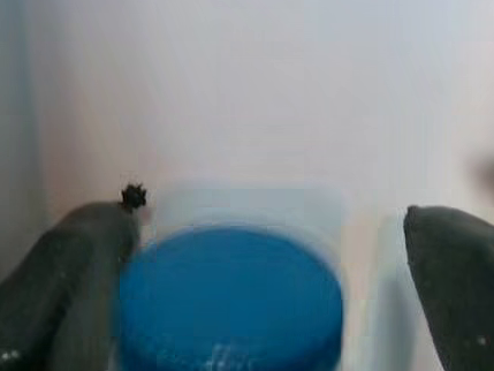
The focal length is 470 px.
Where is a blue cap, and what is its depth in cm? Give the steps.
Pixel: (232, 311)
Opposite edges: (119, 331), (341, 331)
Size in pixels = 341 - 119 = 222 px
Actual size ~ 3.1 cm
Depth = focal length * actual size / size in pixels = 470 * 3.1 / 222 = 6.6 cm
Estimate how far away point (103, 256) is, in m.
0.07
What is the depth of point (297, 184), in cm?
11.7
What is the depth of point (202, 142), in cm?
11.2
